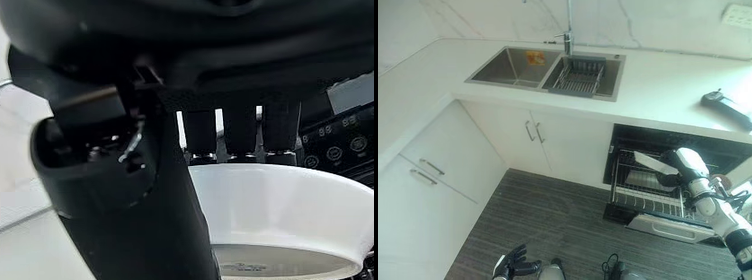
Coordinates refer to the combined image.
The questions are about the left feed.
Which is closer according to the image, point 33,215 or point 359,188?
point 359,188

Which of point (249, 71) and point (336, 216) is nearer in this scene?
point (249, 71)

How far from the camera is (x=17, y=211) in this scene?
1.109 ft

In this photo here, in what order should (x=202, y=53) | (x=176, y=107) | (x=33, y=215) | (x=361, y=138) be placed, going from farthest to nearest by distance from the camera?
(x=33, y=215) → (x=361, y=138) → (x=176, y=107) → (x=202, y=53)

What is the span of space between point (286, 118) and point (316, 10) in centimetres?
9.2

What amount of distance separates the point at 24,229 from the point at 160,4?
425 mm

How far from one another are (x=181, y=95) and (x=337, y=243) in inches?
4.35

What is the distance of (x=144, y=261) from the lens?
0.211 ft

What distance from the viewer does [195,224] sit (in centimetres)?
6.8

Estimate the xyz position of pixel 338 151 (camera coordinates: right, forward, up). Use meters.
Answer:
(0.155, 0.270, -0.012)

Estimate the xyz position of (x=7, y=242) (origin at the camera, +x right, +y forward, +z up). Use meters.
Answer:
(-0.257, 0.388, -0.149)

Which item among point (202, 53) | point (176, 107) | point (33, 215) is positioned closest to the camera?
point (202, 53)

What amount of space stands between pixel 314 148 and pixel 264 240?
0.19m

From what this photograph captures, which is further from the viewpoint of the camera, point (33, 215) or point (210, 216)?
point (33, 215)

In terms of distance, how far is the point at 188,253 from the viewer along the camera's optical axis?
2.64 inches

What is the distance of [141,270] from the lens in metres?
0.07

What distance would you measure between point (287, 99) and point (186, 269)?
6.4 centimetres

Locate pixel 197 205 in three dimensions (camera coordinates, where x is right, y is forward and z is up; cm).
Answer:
(0.3, 7.2, -1.8)

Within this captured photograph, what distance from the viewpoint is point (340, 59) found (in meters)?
0.05

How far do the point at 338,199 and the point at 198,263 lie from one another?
85mm

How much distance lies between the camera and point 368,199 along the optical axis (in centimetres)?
12.5

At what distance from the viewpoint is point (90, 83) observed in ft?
0.18

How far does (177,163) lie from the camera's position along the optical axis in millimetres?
64
